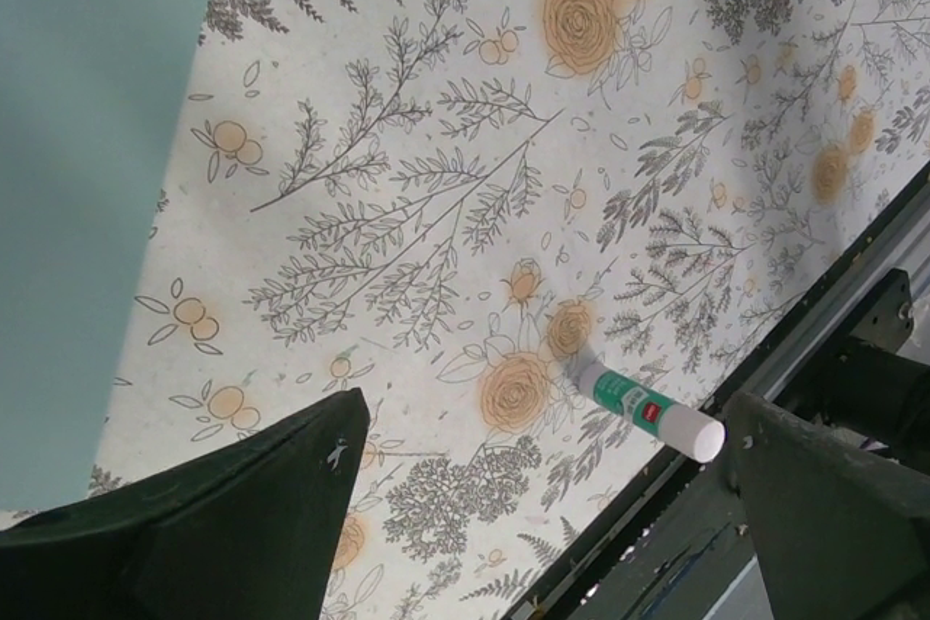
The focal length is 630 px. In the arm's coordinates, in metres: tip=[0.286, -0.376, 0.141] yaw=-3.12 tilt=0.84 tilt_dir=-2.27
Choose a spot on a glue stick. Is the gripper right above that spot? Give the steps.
Glue stick: pixel (678, 426)
Spot straight below the gripper: (358, 303)
Gap right in the picture: about 0.116 m
Gap up in the picture: about -0.059 m
Picture right, in the arm's axes = (cos(yaw), sin(yaw)) = (cos(-3.12), sin(-3.12)) = (-1.000, -0.022)
Picture up, in the arm's axes = (-sin(yaw), cos(yaw)) = (0.022, -1.000)
Move = gap right * picture right + gap up * picture up = 0.116 * (-1.000, -0.022) + (-0.059) * (0.022, -1.000) = (-0.117, 0.056) m
New position = tip + move = (0.286, -0.376) + (-0.117, 0.056) = (0.169, -0.320) m
Distance to move = sqrt((-0.117)^2 + 0.056^2) = 0.130 m
Lined up (within 0.02 m)? 0.130 >= 0.02, so no
